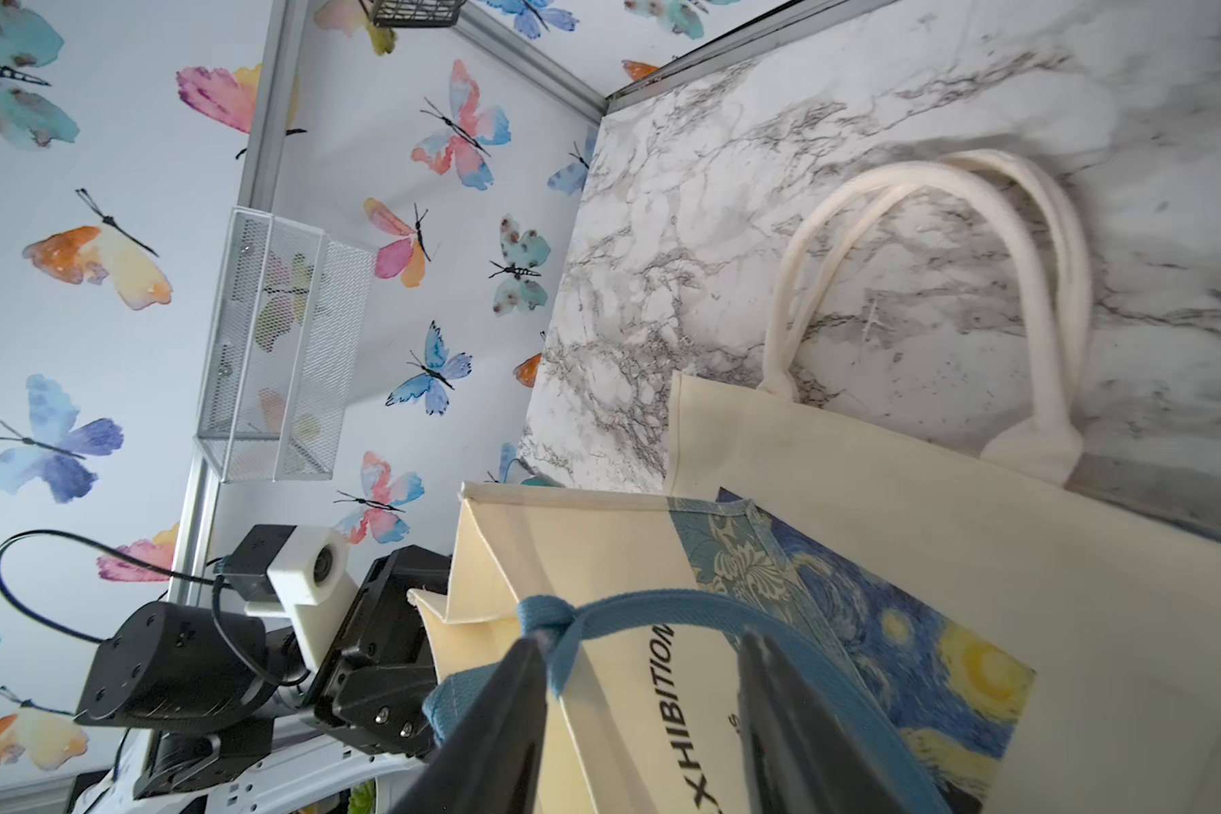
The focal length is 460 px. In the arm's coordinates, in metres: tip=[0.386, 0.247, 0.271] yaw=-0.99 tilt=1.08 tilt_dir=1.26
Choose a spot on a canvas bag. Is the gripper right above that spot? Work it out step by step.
Canvas bag: at (1138, 611)
Where the gripper would land: (991, 600)
Error right in the picture ~ 0.057 m
Error up in the picture ~ 0.000 m
Picture right, in the arm's axes = (cos(yaw), sin(yaw)) = (cos(-0.99), sin(-0.99)) = (0.549, -0.836)
Picture up, in the arm's axes = (-sin(yaw), cos(yaw)) = (0.836, 0.549)
Move = error right * picture right + error up * picture up = 0.057 * (0.549, -0.836) + 0.000 * (0.836, 0.549) = (0.031, -0.048) m
New position = tip + move = (0.386, 0.247) + (0.031, -0.048) = (0.417, 0.199) m
Length of the move = sqrt(0.031**2 + (-0.048)**2) = 0.057 m
Lined up (within 0.02 m)? 0.057 >= 0.02, so no
